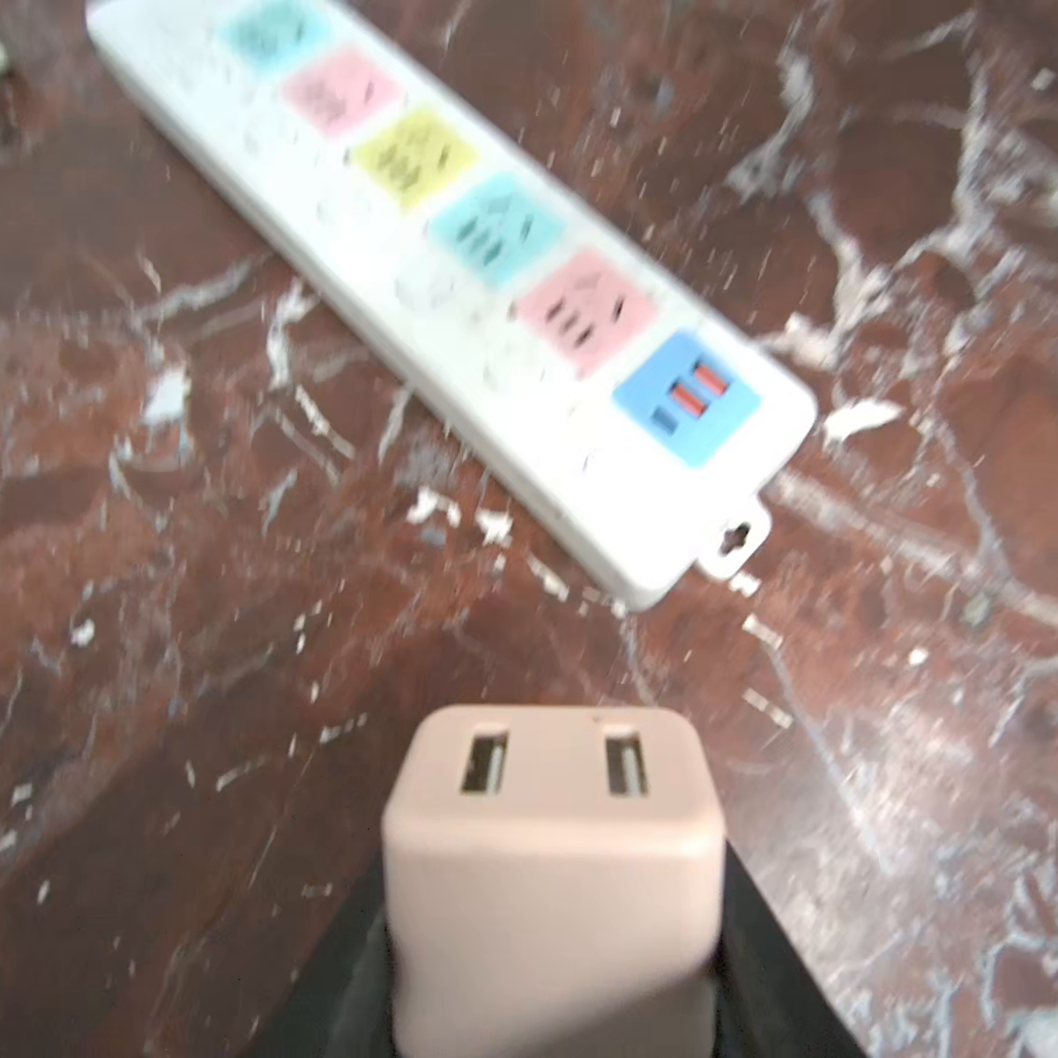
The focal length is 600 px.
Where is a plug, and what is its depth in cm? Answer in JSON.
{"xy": [553, 828], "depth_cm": 6.5}
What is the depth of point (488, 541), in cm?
19.3
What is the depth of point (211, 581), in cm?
18.7
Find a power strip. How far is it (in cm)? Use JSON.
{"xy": [623, 409], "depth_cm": 17.5}
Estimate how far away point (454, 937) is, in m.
0.07
